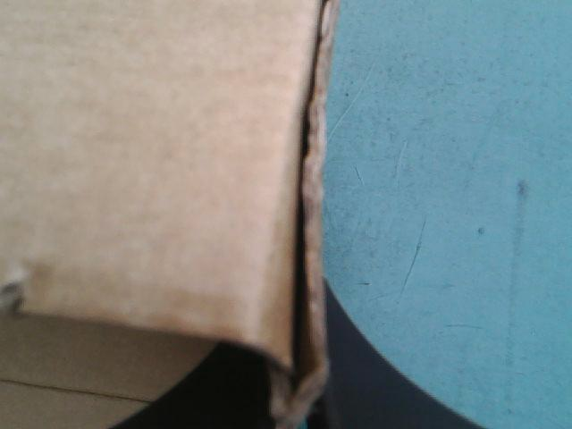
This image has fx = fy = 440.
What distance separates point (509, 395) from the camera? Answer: That's 22.7 cm.
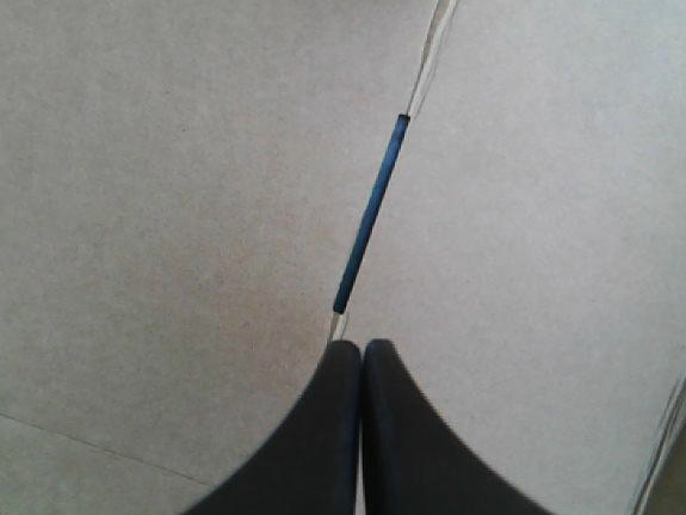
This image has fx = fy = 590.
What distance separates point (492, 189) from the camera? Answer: That's 17.0 cm.
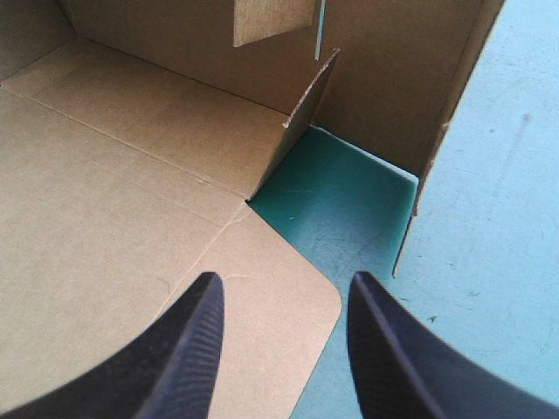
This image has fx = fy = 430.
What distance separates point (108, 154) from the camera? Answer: That's 35.2 cm.
